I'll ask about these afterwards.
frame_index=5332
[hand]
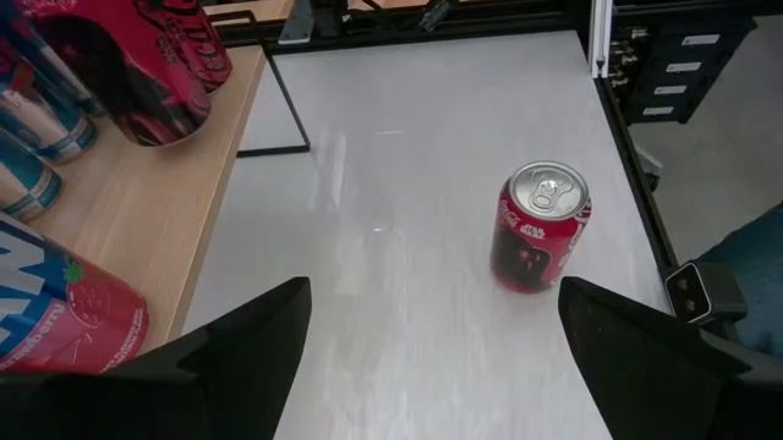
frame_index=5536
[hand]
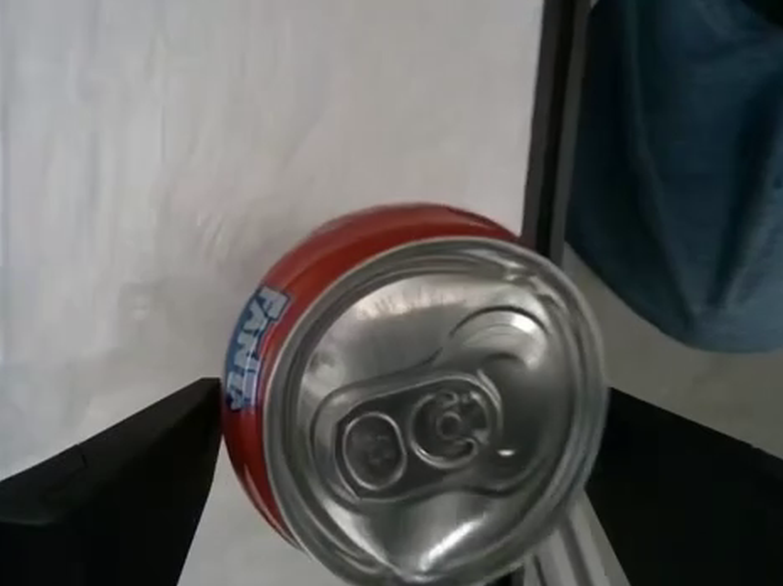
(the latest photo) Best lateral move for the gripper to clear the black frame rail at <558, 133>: left.
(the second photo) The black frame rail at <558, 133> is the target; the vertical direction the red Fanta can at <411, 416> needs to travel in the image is up.
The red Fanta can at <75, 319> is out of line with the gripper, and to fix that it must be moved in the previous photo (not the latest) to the right.
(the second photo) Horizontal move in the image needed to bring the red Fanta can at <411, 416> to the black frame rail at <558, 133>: right.
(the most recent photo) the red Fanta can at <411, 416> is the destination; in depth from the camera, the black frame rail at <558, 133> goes closer
